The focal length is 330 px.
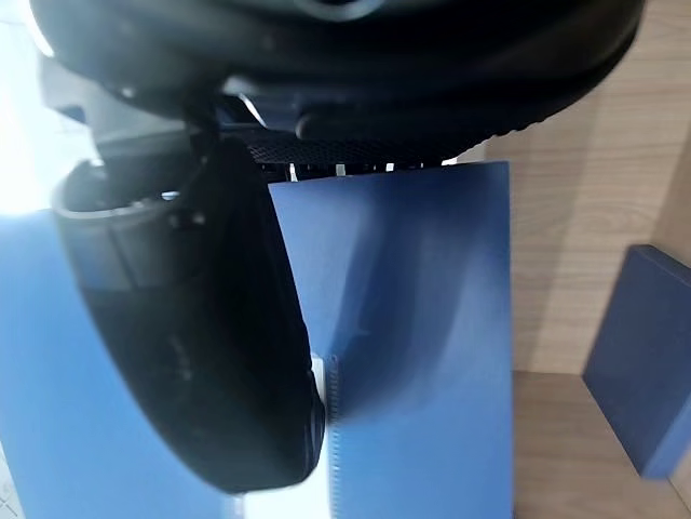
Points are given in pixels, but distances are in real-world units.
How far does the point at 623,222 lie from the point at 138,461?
2.234 ft

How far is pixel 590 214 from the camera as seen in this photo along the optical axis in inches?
21.11

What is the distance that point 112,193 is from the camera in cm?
4.9

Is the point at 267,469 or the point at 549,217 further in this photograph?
the point at 549,217

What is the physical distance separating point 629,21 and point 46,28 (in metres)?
0.097

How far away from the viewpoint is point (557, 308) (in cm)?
62.0

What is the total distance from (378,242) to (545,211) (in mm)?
543

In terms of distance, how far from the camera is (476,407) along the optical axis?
0.388ft

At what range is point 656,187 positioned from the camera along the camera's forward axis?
50.0cm

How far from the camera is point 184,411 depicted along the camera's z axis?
58mm

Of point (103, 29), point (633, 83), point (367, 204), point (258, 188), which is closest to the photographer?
point (103, 29)

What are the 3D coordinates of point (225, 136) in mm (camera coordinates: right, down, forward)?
(-21, -21, 54)

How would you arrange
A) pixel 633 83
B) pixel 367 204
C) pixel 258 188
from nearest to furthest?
pixel 258 188
pixel 367 204
pixel 633 83

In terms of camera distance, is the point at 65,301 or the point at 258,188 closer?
the point at 258,188

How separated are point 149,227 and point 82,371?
0.475ft

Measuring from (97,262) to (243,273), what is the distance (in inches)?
0.78

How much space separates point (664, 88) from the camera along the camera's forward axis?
17.43 inches

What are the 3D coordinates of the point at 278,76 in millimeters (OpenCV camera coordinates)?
(-11, -29, 50)

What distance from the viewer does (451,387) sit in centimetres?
11.8

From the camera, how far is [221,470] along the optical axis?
0.069 metres

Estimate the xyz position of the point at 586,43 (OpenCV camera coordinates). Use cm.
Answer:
(4.5, -4.1, 6.1)

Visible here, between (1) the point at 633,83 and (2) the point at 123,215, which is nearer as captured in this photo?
(2) the point at 123,215
